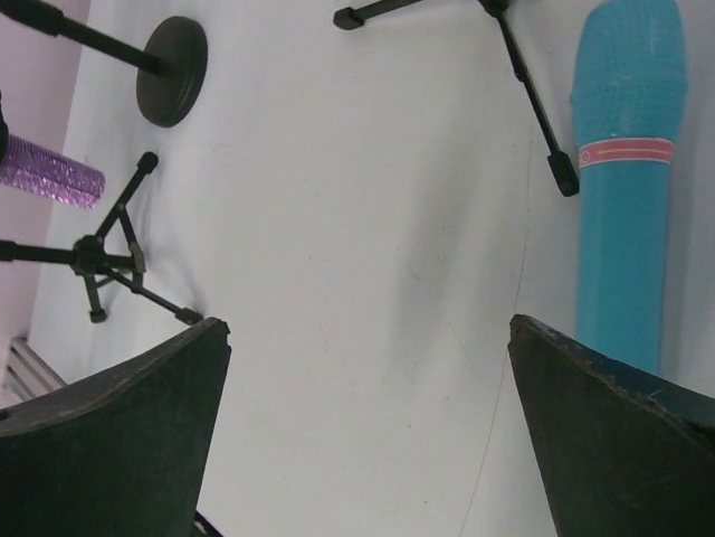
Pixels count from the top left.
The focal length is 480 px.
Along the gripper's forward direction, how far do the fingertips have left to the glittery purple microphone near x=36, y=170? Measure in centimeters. Something like 21.3 cm.
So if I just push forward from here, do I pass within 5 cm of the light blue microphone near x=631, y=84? no
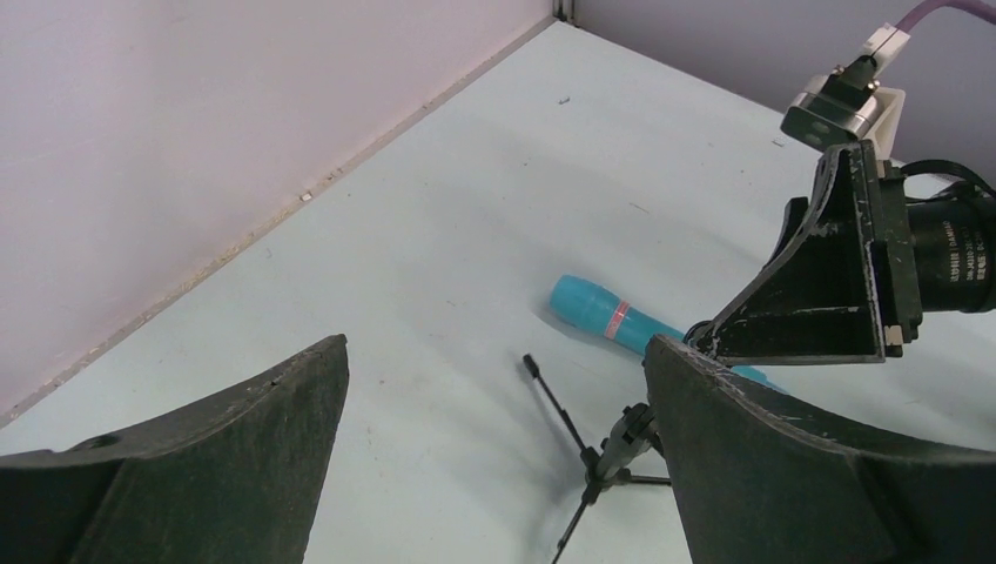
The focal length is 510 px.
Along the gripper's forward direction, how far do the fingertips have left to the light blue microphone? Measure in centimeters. Something like 20.5 cm.
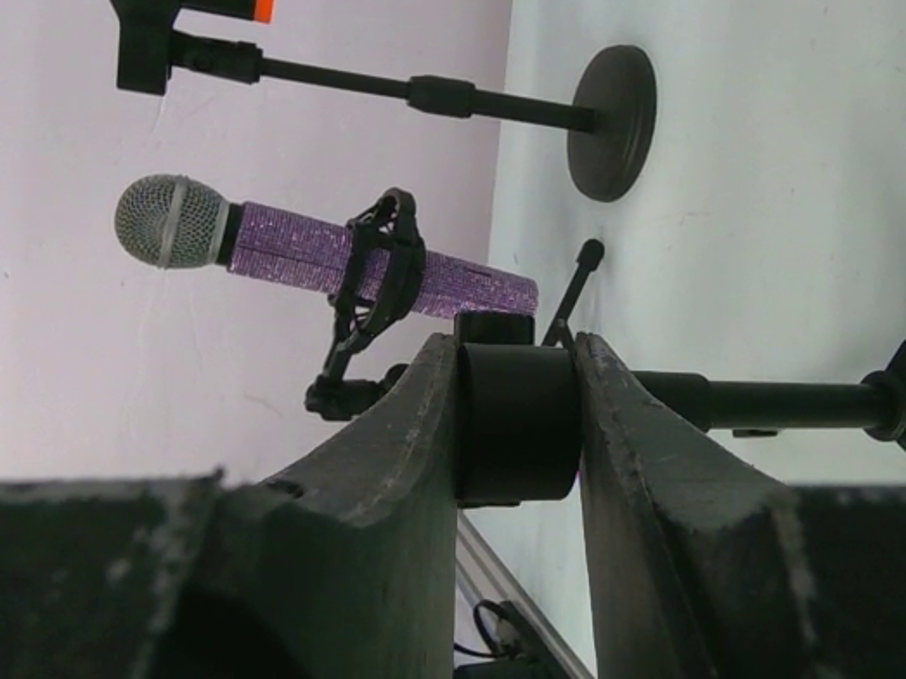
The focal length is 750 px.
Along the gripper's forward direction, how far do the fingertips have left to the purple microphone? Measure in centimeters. Something like 17.0 cm.
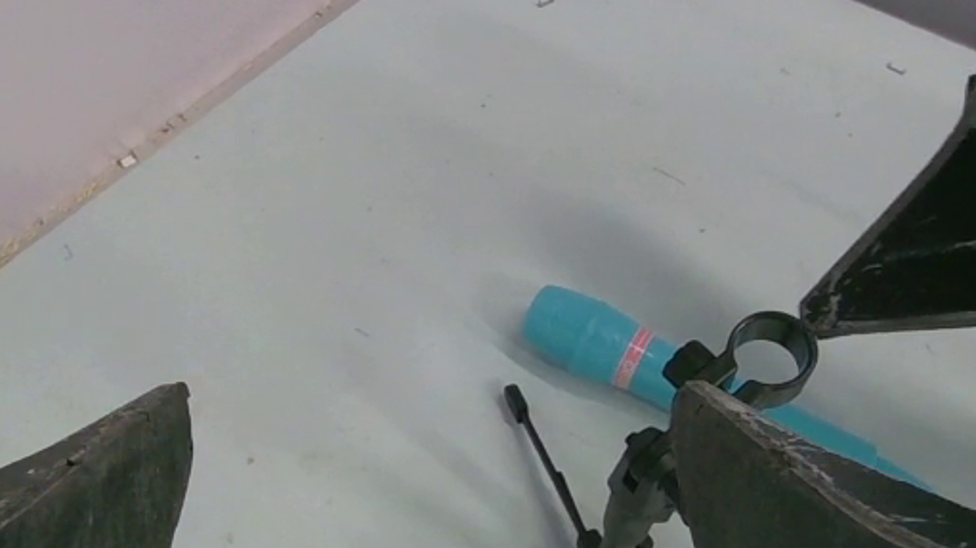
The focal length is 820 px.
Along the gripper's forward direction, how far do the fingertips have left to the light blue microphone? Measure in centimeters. Something like 20.3 cm.
